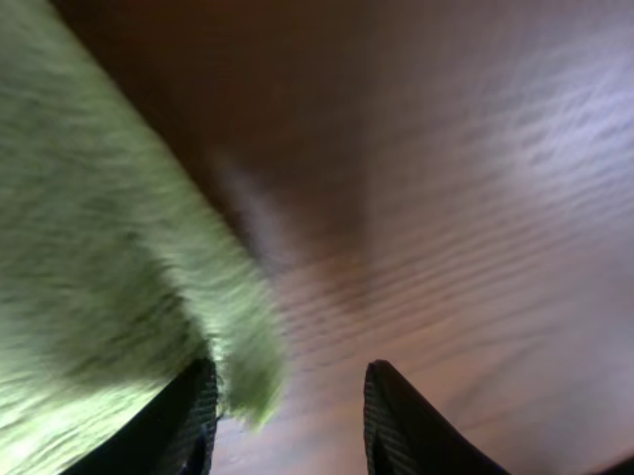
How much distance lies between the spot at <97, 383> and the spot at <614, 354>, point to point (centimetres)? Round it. Approximately 20 cm.
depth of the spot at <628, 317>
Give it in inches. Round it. Approximately 7 in.
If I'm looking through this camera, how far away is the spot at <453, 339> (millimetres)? Approximately 134 mm.
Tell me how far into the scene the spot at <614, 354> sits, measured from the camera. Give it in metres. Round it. Approximately 0.19 m.
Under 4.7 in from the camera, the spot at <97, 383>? Yes.
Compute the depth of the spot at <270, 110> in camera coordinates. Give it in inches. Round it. Approximately 3 in.
